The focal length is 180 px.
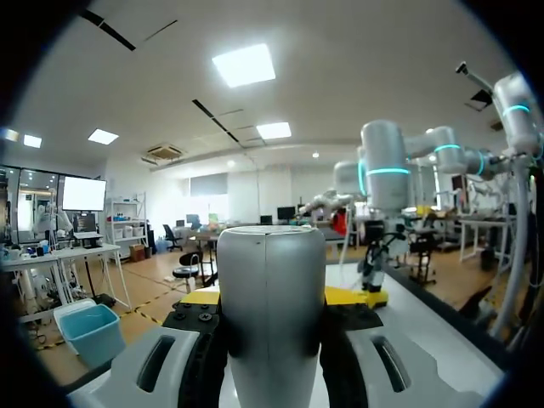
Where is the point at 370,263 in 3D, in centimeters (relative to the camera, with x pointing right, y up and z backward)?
(18.4, -10.4, -30.8)

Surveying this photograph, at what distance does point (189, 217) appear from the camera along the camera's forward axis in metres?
4.985

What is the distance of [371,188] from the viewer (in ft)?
1.089

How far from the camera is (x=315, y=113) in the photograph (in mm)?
2668

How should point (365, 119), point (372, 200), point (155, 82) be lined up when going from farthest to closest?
point (365, 119), point (155, 82), point (372, 200)

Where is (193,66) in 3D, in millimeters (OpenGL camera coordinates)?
(-907, 1574, -1342)

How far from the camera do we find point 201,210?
5.164 m

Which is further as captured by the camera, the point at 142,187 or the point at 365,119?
the point at 142,187

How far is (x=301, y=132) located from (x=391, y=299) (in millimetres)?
3574

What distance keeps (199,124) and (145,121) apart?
0.989 meters

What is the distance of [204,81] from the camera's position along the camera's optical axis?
5.375ft

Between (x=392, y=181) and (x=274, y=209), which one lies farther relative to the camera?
(x=274, y=209)

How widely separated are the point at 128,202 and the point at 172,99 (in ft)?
10.202

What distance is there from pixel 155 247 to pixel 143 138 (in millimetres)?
2953

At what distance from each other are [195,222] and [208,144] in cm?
244.0

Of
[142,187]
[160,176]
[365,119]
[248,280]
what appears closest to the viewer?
[248,280]

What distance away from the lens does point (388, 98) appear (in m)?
1.945

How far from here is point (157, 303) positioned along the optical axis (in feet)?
5.244

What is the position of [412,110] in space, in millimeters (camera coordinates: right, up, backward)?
(2341, 1721, -2057)

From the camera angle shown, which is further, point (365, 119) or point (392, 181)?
point (365, 119)

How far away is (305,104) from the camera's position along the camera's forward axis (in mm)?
2412

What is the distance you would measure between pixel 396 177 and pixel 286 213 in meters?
4.114

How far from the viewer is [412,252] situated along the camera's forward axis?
2.000 m
